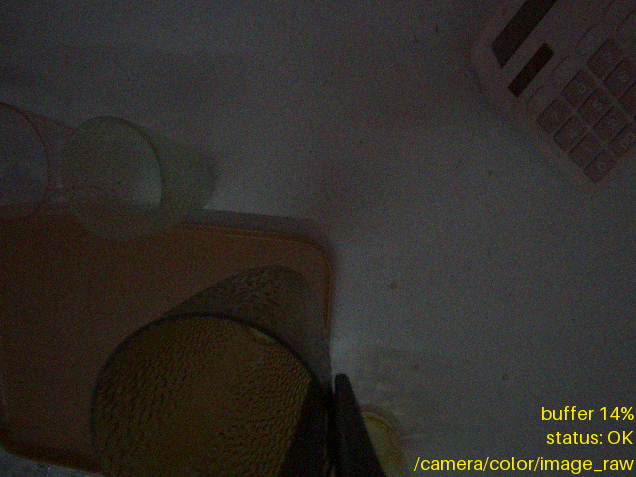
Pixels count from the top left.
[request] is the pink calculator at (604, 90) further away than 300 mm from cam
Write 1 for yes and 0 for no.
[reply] 0
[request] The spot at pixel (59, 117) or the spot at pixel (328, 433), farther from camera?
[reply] Of the spot at pixel (59, 117) and the spot at pixel (328, 433), the one with the larger depth is the spot at pixel (59, 117).
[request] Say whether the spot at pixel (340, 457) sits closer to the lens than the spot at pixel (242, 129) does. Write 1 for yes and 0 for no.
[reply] 1
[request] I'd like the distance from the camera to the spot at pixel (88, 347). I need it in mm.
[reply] In camera coordinates, the spot at pixel (88, 347) has a depth of 289 mm.
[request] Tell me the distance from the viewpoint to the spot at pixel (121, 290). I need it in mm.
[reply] The range from the camera to the spot at pixel (121, 290) is 272 mm.
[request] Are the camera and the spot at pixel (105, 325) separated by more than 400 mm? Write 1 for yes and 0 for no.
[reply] 0
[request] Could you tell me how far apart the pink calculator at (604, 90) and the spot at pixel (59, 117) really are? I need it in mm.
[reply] The segment joining the pink calculator at (604, 90) and the spot at pixel (59, 117) has a length of 441 mm.
